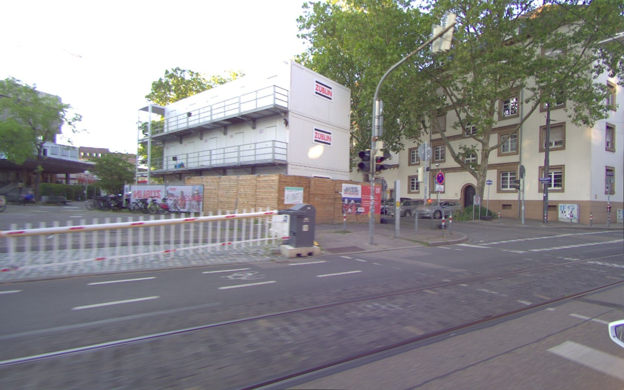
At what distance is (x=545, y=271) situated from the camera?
6.91 m

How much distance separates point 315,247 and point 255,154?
37.3 ft

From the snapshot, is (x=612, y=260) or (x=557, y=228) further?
(x=557, y=228)

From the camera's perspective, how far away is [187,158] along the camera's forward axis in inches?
969

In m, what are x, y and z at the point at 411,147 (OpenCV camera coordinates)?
(11.53, -5.70, 38.00)

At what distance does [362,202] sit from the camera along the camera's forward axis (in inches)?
796

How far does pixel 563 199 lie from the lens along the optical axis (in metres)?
24.6

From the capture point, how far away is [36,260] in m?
7.11

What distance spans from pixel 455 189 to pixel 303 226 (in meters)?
27.7

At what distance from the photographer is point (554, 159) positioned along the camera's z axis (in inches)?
988

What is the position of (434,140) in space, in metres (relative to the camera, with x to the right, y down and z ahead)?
(13.08, -5.99, 34.94)

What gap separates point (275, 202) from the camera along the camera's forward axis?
1588cm

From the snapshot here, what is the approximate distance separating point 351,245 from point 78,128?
115 feet

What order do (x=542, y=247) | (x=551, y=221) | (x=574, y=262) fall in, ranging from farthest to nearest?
(x=551, y=221), (x=542, y=247), (x=574, y=262)

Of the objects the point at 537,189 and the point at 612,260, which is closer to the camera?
the point at 612,260

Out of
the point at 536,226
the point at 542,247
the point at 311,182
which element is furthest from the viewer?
the point at 536,226

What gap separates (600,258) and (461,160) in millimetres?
18583

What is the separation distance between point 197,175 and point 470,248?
17305mm

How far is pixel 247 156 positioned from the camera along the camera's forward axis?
19944 millimetres

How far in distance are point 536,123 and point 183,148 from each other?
28.6 meters

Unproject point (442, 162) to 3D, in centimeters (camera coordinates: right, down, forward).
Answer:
(1361, -349, 3393)

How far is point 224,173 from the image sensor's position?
70.3 ft

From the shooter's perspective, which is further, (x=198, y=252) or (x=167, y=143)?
(x=167, y=143)
